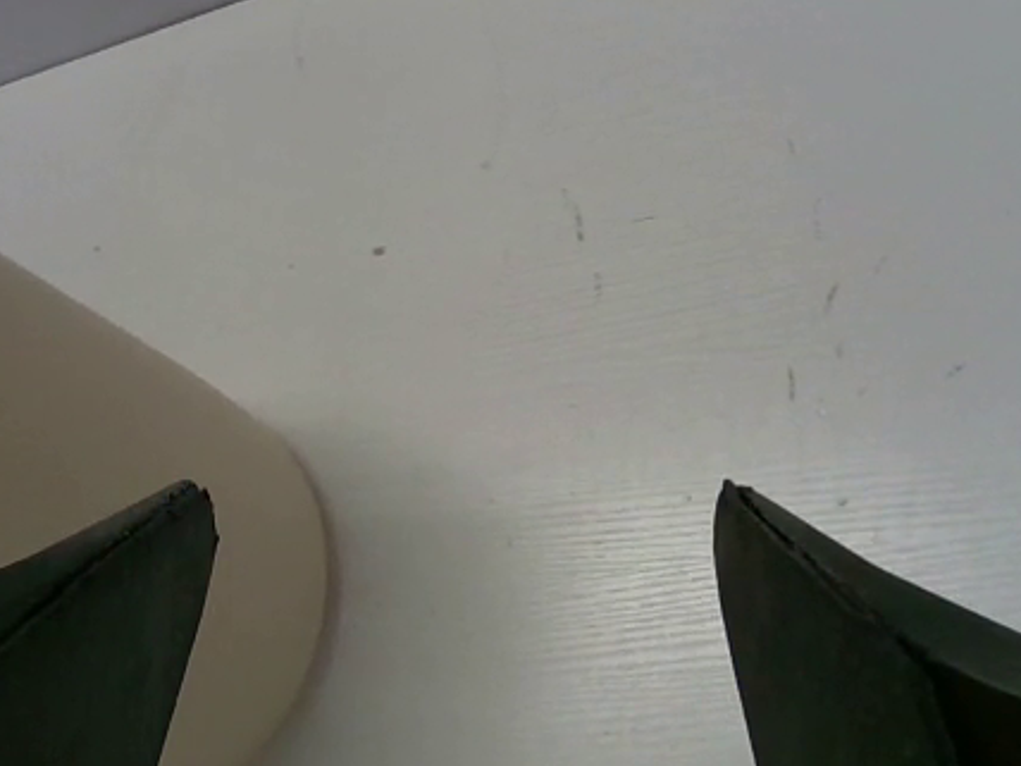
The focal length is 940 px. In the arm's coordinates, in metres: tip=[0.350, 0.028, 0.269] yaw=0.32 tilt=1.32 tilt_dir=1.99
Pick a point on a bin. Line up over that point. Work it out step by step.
Bin: at (132, 471)
Spot straight below the gripper: (727, 691)
Gap right in the image ≈ -0.167 m
Gap up in the image ≈ 0.061 m
Image right, in the arm's axes = (cos(yaw), sin(yaw)) = (cos(0.32), sin(0.32)) = (0.949, 0.315)
Image up, in the arm's axes = (-sin(yaw), cos(yaw)) = (-0.315, 0.949)
Move = gap right * image right + gap up * image up = -0.167 * (0.949, 0.315) + 0.061 * (-0.315, 0.949) = (-0.178, 0.005) m
Goal = tip + move = (0.350, 0.028) + (-0.178, 0.005) = (0.172, 0.033) m
Length of the move = sqrt((-0.178)^2 + 0.005^2) = 0.178 m
Already lined up (within 0.02 m)? 0.178 >= 0.02, so no
